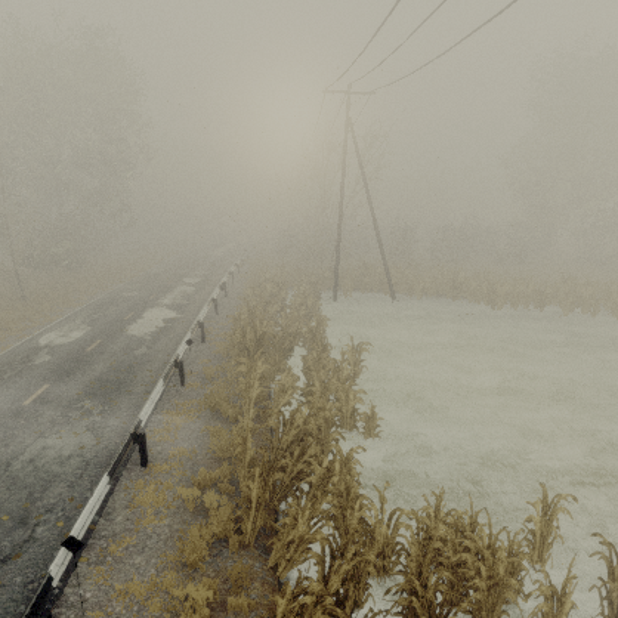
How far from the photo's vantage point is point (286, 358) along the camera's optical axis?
1891cm

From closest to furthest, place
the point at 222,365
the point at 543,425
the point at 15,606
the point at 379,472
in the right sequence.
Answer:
the point at 15,606 < the point at 379,472 < the point at 543,425 < the point at 222,365

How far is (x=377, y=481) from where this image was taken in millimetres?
11542

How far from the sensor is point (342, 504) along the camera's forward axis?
27.6ft

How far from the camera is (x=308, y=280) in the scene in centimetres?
3202

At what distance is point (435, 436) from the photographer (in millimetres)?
13801

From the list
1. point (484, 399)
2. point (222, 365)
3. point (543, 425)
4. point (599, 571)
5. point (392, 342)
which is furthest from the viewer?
point (392, 342)

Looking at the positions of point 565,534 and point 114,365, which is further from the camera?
point 114,365

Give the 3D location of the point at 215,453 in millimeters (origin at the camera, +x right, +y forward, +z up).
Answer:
(-2373, 11653, -3624)

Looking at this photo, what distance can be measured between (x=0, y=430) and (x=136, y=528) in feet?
19.5

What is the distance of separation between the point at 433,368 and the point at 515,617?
11.8 meters

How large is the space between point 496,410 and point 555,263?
101 ft

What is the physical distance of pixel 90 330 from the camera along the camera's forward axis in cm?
2164

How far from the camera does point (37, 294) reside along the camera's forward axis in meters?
27.4

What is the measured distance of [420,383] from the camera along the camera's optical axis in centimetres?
1773

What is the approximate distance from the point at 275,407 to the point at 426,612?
7722 mm

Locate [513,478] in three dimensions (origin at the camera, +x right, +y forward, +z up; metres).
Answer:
(4.99, 11.78, -4.17)

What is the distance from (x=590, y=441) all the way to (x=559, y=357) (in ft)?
24.2

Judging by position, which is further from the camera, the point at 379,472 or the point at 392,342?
the point at 392,342

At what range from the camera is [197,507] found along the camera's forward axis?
376 inches

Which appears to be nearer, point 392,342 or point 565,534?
point 565,534

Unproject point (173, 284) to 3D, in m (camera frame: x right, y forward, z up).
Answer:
(-9.70, 33.26, 1.68)
